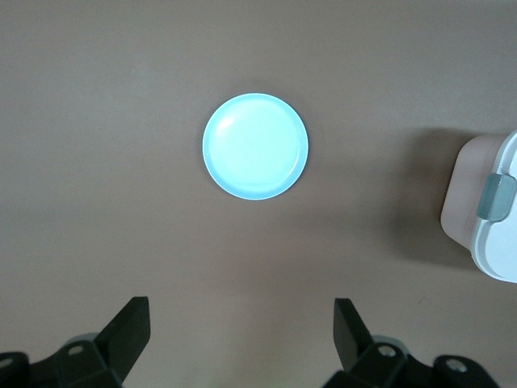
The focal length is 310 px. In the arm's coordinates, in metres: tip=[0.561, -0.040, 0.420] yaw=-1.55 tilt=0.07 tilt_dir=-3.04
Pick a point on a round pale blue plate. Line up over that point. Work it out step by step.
Round pale blue plate: pixel (255, 145)
Spot straight below the gripper: (254, 195)
Error right in the picture ≈ 0.005 m
Error up in the picture ≈ 0.091 m
Picture right, in the arm's axes = (cos(yaw), sin(yaw)) = (cos(-1.55), sin(-1.55)) = (0.021, -1.000)
Picture up, in the arm's axes = (-sin(yaw), cos(yaw)) = (1.000, 0.021)
Move = error right × picture right + error up × picture up = 0.005 × (0.021, -1.000) + 0.091 × (1.000, 0.021) = (0.091, -0.003) m
New position = tip + move = (0.561, -0.040) + (0.091, -0.003) = (0.652, -0.043) m
Distance to move = √(0.091² + (-0.003)²) = 0.091 m
Lined up before the move (within 0.02 m)? 0.091 ≥ 0.02, so no
